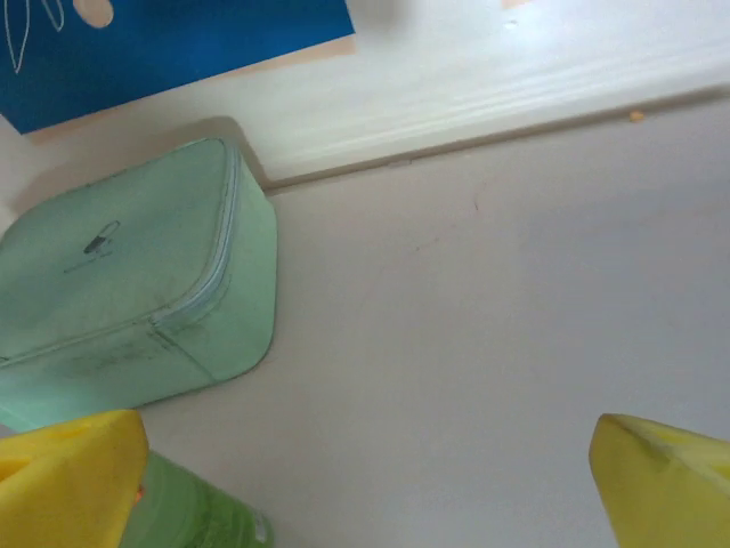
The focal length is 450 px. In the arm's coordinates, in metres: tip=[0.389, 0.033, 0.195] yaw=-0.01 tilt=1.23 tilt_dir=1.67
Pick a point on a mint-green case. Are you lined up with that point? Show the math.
Mint-green case: pixel (126, 285)
Going straight down, the gripper lands: below the image
Gap right in the image ≈ -0.210 m
Gap up in the image ≈ 0.171 m
Image right, in the arm's axes = (cos(yaw), sin(yaw)) = (cos(-0.01), sin(-0.01)) = (1.000, -0.010)
Image up, in the arm's axes = (-sin(yaw), cos(yaw)) = (0.010, 1.000)
Move = gap right · image right + gap up · image up = -0.210 · (1.000, -0.010) + 0.171 · (0.010, 1.000) = (-0.208, 0.173) m
Goal = tip + move = (0.389, 0.033) + (-0.208, 0.173) = (0.181, 0.206) m
Length of the move = √((-0.208)² + 0.173²) = 0.271 m
Lined up (within 0.02 m)? 0.271 ≥ 0.02, so no
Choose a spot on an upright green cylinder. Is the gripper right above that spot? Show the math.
Upright green cylinder: pixel (188, 513)
Going straight down, the gripper lands: below the image
Gap right in the image ≈ -0.114 m
Gap up in the image ≈ 0.017 m
Image right, in the arm's axes = (cos(yaw), sin(yaw)) = (cos(-0.01), sin(-0.01)) = (1.000, -0.010)
Image up, in the arm's axes = (-sin(yaw), cos(yaw)) = (0.010, 1.000)
Move = gap right · image right + gap up · image up = -0.114 · (1.000, -0.010) + 0.017 · (0.010, 1.000) = (-0.114, 0.018) m
Goal = tip + move = (0.389, 0.033) + (-0.114, 0.018) = (0.275, 0.051) m
Length of the move = √((-0.114)² + 0.018²) = 0.115 m
Lined up (within 0.02 m)? 0.115 ≥ 0.02, so no
